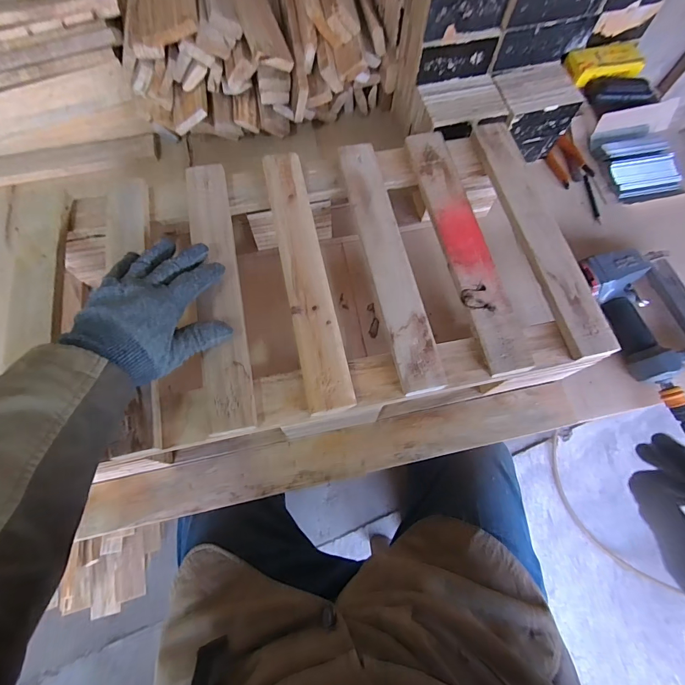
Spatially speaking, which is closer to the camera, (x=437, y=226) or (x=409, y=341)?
(x=409, y=341)

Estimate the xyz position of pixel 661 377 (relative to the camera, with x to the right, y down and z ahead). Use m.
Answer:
(0.448, 0.049, 0.525)

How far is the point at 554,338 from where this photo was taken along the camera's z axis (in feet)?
1.463

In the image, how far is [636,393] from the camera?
529 mm

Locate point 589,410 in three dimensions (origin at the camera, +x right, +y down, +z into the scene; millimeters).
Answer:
(342, 95, 517)

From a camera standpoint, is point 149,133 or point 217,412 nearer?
point 217,412

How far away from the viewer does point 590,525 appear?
103.0 centimetres

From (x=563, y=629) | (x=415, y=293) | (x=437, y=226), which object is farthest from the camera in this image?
(x=563, y=629)

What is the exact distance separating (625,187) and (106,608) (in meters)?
1.358

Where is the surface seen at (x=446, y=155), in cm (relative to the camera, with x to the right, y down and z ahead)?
(14.0, -25.3, 50.6)

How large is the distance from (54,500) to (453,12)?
0.687m

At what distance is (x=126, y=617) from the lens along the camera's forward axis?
0.913 meters

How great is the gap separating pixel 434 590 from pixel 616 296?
48.2cm

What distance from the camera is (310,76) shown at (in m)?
0.610

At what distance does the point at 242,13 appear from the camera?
0.538 metres

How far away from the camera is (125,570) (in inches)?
32.36

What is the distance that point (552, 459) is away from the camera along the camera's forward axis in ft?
3.558

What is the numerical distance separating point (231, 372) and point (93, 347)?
0.410ft

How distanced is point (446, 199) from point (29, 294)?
501 mm

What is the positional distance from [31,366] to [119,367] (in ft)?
0.192

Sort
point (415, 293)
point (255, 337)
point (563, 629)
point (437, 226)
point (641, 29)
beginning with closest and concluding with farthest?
point (415, 293) → point (437, 226) → point (255, 337) → point (641, 29) → point (563, 629)

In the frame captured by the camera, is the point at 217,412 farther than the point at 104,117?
No

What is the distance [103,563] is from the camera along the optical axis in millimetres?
867
